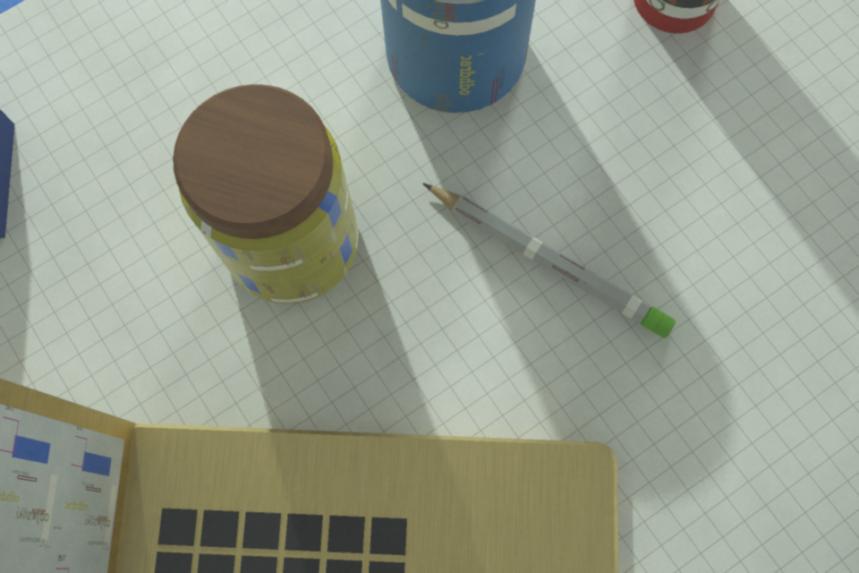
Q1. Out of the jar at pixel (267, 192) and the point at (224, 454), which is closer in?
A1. the jar at pixel (267, 192)

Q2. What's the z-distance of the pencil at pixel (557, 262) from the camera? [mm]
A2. approximately 465 mm

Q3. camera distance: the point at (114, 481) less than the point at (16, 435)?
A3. no

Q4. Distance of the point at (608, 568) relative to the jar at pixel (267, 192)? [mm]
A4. approximately 221 mm

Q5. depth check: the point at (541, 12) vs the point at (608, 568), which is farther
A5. the point at (541, 12)

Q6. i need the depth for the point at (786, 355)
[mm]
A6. approximately 461 mm

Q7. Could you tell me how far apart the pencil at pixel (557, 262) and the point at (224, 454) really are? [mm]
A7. approximately 181 mm

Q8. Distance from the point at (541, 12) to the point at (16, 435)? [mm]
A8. approximately 336 mm

